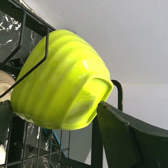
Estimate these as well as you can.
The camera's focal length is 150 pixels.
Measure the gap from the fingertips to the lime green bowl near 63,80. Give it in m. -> 0.042
